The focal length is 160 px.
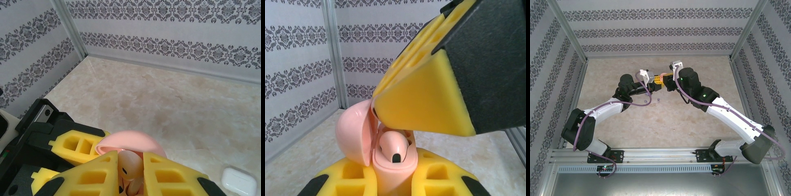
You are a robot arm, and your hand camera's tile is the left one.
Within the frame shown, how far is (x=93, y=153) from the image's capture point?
112 mm

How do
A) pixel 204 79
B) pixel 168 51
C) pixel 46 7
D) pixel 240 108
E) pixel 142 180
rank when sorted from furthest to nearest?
pixel 46 7, pixel 168 51, pixel 204 79, pixel 240 108, pixel 142 180

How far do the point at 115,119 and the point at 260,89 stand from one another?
0.45 m

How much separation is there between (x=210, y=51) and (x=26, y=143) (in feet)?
1.81

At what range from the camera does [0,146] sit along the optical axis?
0.12 metres

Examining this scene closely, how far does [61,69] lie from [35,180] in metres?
0.77

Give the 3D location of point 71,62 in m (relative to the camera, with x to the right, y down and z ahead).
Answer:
(-0.304, -0.189, 0.824)

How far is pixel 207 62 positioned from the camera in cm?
54.6

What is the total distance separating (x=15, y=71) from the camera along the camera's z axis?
0.61 metres

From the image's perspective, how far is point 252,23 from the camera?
406 millimetres

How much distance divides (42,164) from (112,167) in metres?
0.09

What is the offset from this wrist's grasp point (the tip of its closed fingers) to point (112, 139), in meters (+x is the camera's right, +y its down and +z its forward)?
(-0.012, -0.010, 0.007)

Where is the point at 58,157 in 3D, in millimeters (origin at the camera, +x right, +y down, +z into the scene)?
(-54, 44, 121)

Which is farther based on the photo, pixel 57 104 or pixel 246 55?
pixel 57 104

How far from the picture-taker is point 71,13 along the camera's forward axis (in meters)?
0.71

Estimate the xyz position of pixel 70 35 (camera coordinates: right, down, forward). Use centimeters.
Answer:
(-28.8, -31.1, 76.7)

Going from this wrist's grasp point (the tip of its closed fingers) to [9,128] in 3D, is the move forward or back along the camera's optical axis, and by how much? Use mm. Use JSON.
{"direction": "forward", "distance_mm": 31}

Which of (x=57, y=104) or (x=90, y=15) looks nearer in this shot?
(x=57, y=104)

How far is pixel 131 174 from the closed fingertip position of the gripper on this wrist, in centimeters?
0.8

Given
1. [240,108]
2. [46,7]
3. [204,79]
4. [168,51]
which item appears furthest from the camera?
[46,7]

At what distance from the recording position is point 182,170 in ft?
0.23

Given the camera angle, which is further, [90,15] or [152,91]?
[90,15]

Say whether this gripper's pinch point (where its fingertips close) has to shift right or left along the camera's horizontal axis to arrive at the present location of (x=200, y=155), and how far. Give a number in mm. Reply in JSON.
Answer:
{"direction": "right", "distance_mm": 170}

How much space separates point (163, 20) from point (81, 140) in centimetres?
51.7

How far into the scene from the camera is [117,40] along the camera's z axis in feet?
2.26

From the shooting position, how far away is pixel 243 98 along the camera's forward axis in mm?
463

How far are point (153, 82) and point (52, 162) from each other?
489 mm
